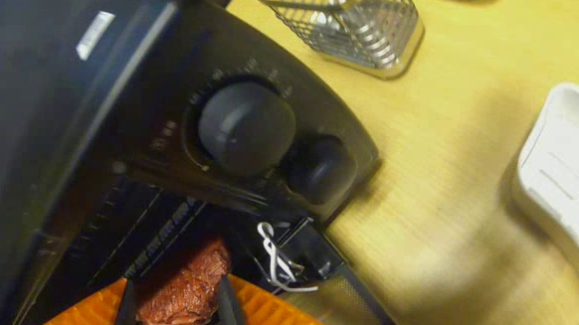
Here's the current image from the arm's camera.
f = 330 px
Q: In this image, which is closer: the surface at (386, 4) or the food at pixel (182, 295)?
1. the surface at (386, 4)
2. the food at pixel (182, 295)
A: 2
